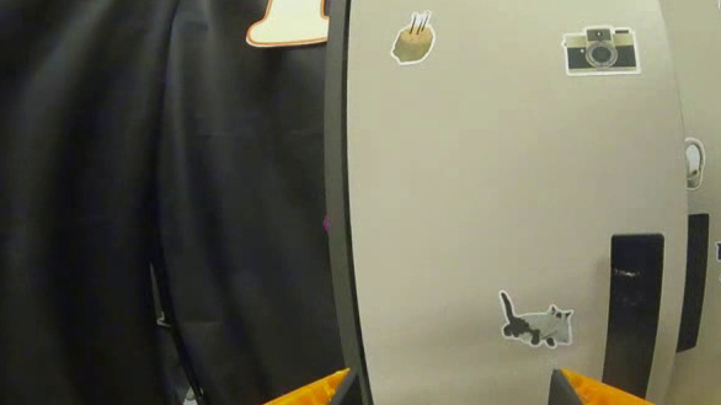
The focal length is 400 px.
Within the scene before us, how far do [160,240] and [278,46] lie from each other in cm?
45.0

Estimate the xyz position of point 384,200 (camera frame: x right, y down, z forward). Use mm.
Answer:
(19, -2, 313)

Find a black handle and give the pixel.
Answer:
(630, 316)

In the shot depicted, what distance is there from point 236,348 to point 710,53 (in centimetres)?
89.7

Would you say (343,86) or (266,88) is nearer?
(343,86)

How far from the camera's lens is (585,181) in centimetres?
25.1

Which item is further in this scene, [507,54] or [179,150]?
[179,150]

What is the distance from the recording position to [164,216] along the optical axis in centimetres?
67.2

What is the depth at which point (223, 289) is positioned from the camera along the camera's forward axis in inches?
27.45

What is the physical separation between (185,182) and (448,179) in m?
0.55

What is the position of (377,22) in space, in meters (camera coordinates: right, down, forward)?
(0.006, -0.177, 0.312)

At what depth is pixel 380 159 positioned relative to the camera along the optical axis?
12.34 inches

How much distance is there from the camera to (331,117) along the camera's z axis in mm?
324

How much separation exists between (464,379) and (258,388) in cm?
57.7

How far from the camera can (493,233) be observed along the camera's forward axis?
282 millimetres

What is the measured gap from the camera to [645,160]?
22.8cm

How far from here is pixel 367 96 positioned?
0.32 m
